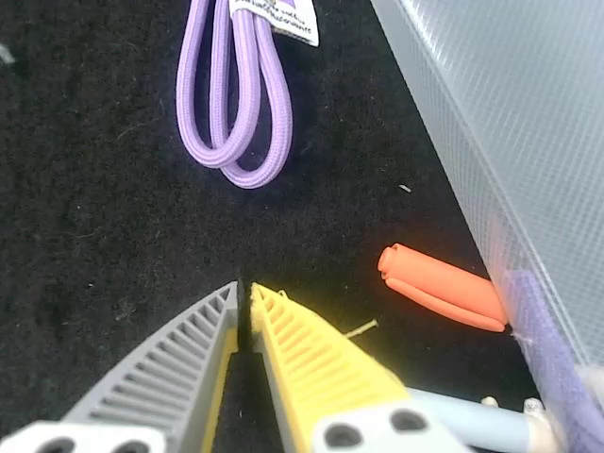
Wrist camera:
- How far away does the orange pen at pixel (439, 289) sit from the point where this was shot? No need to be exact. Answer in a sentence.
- The camera is 127 millimetres from the orange pen at pixel (439, 289).
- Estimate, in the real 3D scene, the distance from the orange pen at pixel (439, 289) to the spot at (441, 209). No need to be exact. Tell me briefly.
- Close to 27 millimetres.
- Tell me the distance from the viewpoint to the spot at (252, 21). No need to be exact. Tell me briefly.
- Maybe 133 millimetres.
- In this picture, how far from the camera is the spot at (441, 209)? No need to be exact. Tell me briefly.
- Roughly 138 millimetres from the viewpoint.
